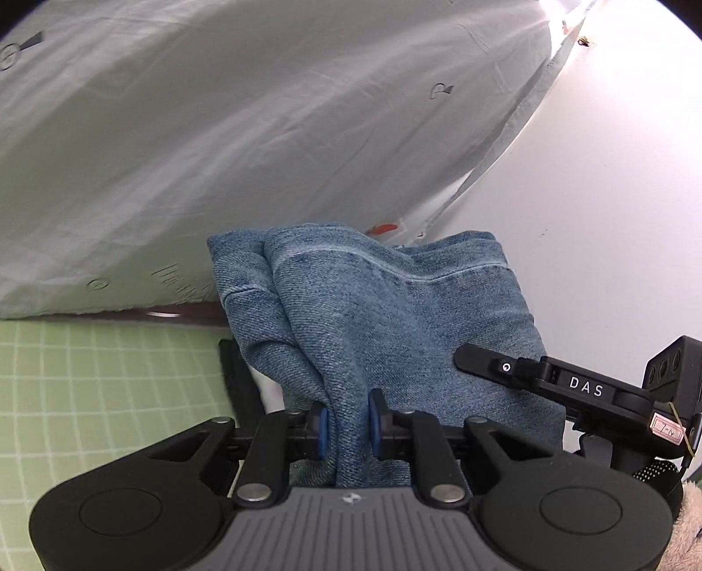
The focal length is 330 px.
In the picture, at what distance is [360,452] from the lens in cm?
12.6

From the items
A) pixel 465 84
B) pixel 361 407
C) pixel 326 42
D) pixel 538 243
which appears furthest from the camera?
pixel 538 243

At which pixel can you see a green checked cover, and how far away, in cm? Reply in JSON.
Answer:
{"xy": [88, 387], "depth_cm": 28.7}

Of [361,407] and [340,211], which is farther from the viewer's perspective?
[340,211]

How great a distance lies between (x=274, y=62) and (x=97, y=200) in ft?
0.757

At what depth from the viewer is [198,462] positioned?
0.225 ft

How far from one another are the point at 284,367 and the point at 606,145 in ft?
1.895

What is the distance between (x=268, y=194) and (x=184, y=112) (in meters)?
0.141

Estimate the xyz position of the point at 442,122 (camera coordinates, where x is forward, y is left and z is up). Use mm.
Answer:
(384, -128, 274)

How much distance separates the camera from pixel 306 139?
31.4cm

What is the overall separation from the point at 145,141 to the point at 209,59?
0.101 meters

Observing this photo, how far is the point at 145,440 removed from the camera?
0.981 feet

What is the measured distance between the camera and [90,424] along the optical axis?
10.26 inches

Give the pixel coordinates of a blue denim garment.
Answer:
(377, 307)

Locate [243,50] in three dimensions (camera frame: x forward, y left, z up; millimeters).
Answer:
(217, 100, 253)

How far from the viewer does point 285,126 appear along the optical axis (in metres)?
0.294

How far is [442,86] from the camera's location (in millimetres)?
331

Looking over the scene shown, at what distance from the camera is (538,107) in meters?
0.418

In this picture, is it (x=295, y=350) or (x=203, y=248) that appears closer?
(x=295, y=350)
